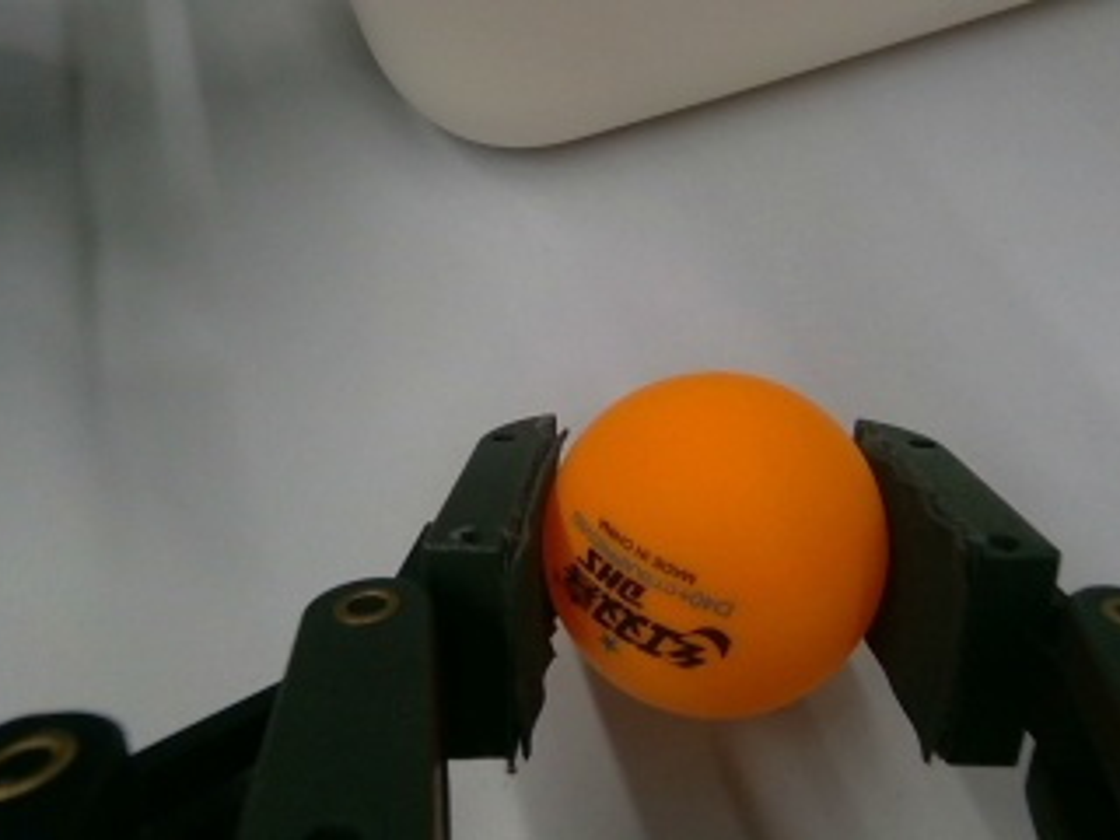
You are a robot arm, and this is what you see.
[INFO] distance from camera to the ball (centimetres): 6.2
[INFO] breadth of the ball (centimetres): 3.2
